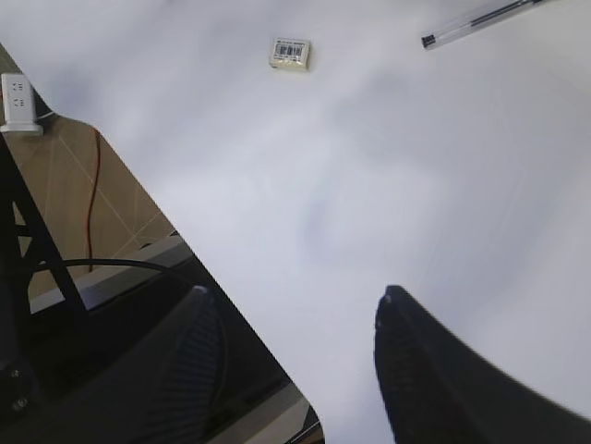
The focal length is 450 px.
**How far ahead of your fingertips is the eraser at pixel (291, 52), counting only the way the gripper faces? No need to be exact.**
Roughly 0.30m ahead of the tips.

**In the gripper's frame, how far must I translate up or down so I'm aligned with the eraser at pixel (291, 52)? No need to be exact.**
Move the gripper 0.03m up.

